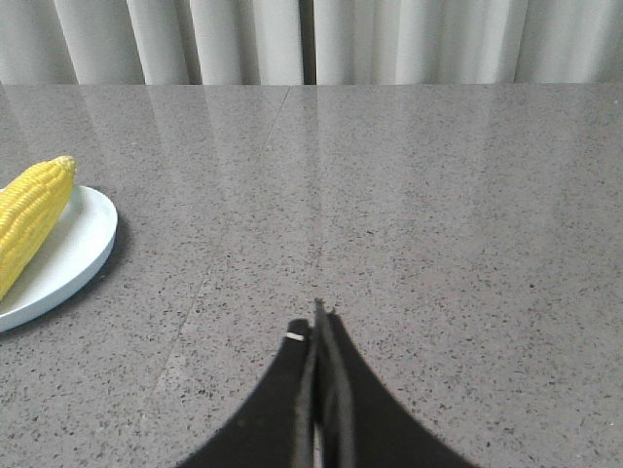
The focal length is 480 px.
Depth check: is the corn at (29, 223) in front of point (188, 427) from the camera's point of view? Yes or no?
no
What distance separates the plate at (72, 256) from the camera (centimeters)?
roughly 38.6 cm
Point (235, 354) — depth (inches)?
roughly 11.9 in
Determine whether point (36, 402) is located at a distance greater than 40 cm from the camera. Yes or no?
no
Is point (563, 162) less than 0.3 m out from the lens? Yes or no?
no
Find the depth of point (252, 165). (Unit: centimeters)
roughly 50.3 cm
